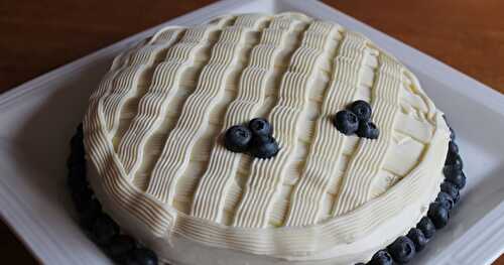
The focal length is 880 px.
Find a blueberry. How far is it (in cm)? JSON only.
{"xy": [90, 214], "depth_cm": 52.2}
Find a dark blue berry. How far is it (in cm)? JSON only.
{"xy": [104, 229], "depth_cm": 50.9}
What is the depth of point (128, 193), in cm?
49.6
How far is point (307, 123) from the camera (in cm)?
51.1
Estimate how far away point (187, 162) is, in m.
0.497
